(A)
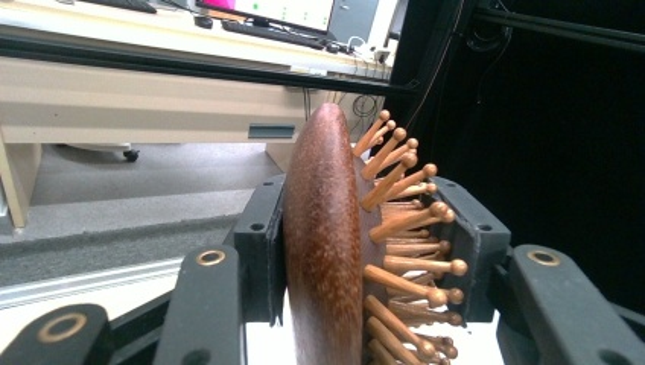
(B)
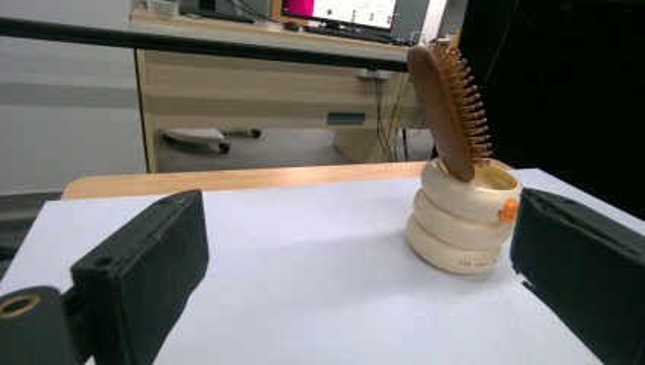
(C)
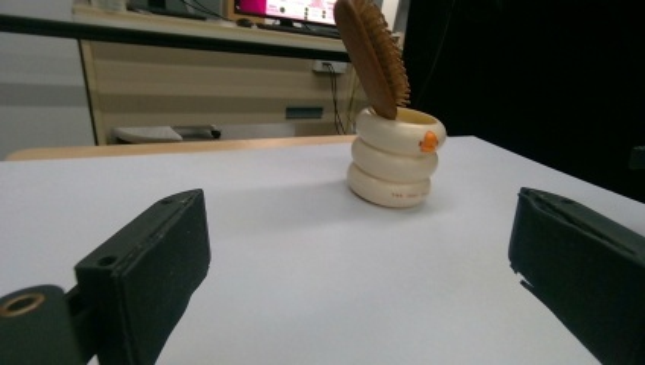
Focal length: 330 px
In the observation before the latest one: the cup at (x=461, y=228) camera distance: 12.3 in
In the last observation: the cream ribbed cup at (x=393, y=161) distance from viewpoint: 13.8 in
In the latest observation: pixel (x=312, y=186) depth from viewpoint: 15.8 in
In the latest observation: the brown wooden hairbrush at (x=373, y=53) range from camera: 12.1 in
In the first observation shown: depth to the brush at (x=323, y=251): 2.8 in
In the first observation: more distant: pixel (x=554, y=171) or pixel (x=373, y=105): pixel (x=373, y=105)
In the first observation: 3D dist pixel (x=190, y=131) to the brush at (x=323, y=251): 52.7 in
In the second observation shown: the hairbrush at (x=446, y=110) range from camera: 10.5 in
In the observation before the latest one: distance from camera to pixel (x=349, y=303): 11.2 in
